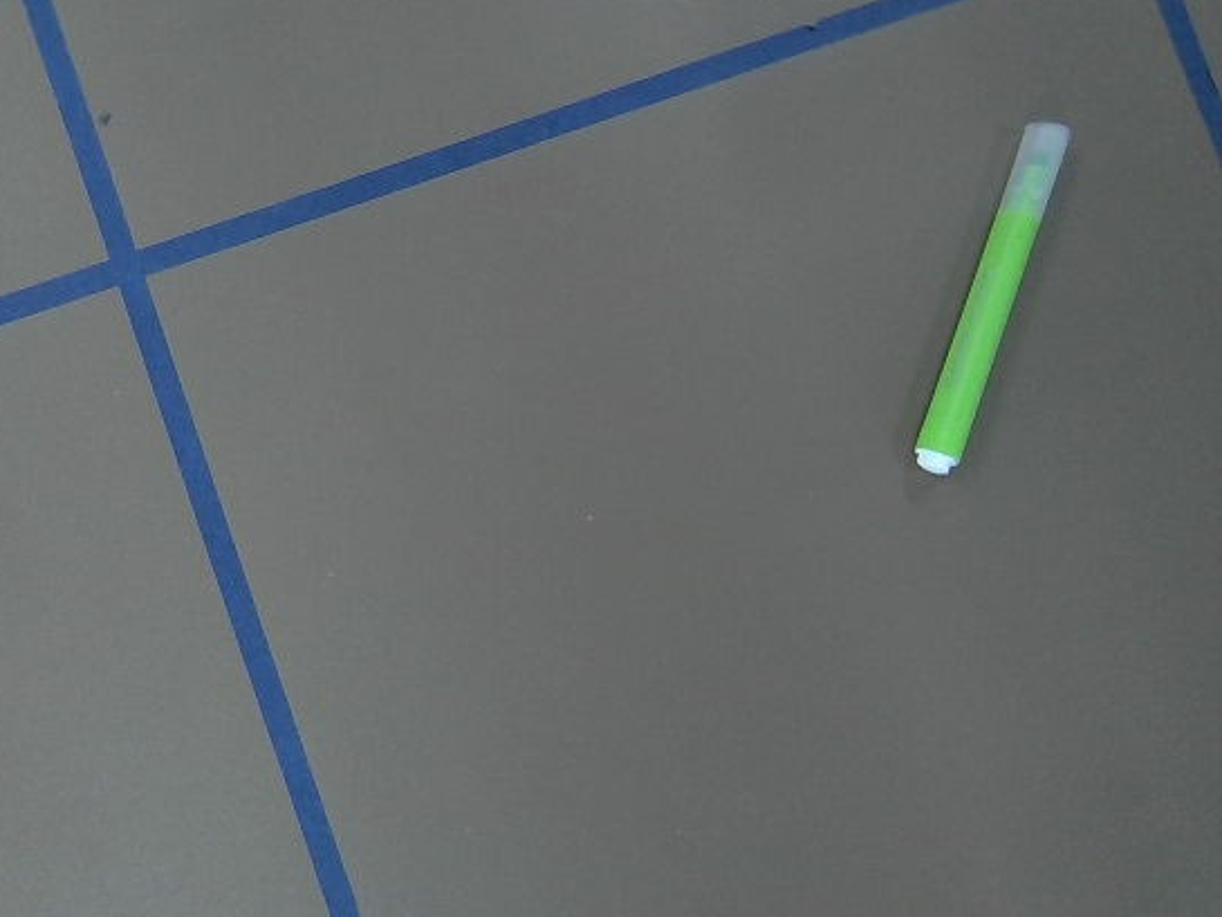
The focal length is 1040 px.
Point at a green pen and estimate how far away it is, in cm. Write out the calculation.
Location: (989, 299)
Endpoints: (931, 474), (1050, 123)
Apparent size = √((1050 − 931)² + (474 − 123)²) = 371 px
Real size ≈ 13.5 cm
Distance from the camera = focal length × real size / apparent size = 1040 × 13.5 / 371 = 37.8 cm
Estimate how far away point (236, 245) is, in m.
0.382
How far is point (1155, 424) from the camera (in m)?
0.386
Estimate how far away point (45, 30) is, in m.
0.383
